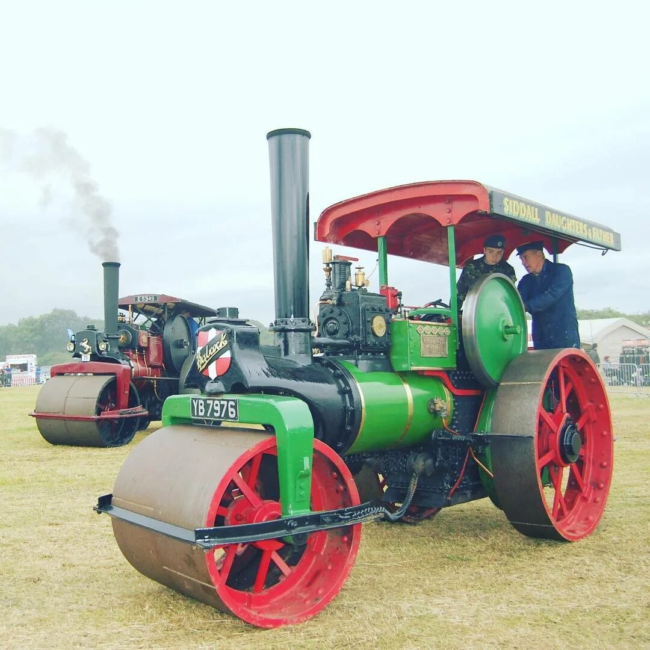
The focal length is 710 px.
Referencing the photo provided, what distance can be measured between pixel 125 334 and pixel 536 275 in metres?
6.56

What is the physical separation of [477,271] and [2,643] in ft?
9.75

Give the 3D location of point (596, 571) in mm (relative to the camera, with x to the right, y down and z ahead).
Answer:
(1201, 1092, 3164)

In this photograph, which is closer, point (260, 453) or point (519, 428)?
point (260, 453)

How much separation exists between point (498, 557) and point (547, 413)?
830 millimetres

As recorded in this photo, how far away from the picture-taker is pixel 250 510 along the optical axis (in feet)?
8.56

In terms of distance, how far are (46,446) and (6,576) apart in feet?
18.5

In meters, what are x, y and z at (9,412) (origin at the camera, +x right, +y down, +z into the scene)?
(-6.40, 1.78, 14.48)

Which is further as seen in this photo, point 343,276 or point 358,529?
point 343,276

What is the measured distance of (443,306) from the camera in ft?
13.6

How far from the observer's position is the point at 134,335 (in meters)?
9.66

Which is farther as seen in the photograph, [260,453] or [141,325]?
[141,325]

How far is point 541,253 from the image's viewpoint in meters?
4.32

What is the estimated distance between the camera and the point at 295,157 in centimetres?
327

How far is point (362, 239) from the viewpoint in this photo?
4184 millimetres

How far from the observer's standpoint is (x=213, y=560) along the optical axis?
2346 millimetres

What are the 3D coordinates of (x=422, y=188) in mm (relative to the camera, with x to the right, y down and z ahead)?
(489, -688, 3590)

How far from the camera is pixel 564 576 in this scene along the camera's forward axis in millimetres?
3092

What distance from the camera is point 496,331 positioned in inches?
145

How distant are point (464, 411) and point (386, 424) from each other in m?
0.68

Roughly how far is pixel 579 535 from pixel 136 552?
7.49ft

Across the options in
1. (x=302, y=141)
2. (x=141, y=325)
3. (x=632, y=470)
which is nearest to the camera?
(x=302, y=141)

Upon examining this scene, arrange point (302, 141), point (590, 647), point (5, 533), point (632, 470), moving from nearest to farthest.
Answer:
1. point (590, 647)
2. point (302, 141)
3. point (5, 533)
4. point (632, 470)
